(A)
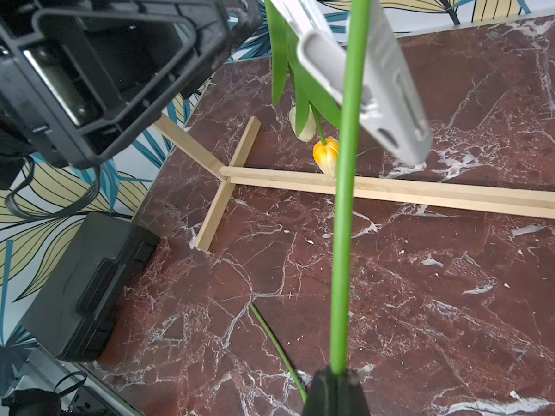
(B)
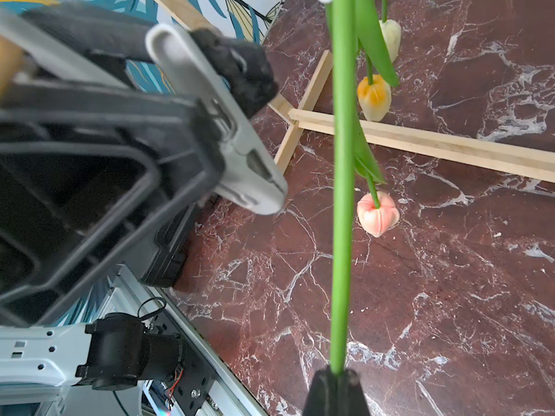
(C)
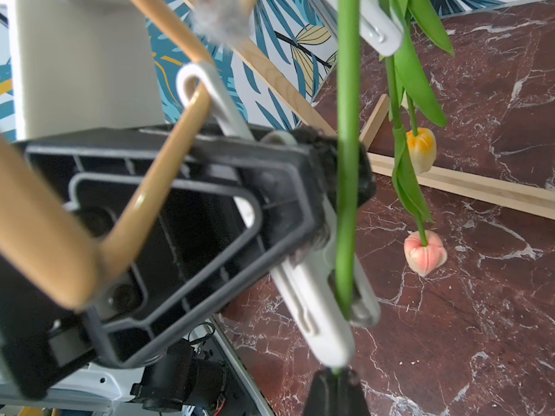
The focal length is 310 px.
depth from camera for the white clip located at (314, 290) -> 0.077 m
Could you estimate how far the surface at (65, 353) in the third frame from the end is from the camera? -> 0.585 m
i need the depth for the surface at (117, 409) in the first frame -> 0.544 m
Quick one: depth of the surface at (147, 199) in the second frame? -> 0.086 m
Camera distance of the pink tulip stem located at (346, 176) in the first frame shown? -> 0.079 m
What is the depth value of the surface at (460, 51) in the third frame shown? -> 0.496 m
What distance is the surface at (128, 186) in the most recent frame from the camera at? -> 0.093 m
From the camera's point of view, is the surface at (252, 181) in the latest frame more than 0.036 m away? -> Yes
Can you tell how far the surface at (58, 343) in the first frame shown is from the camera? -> 0.597 m
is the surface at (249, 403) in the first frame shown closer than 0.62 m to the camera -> Yes
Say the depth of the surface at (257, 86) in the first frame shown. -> 0.751 m
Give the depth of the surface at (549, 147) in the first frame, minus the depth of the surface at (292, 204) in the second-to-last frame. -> -0.177 m
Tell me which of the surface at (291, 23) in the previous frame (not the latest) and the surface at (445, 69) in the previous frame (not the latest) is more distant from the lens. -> The surface at (291, 23) in the previous frame (not the latest)
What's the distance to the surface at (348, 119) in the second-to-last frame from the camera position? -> 0.069 m
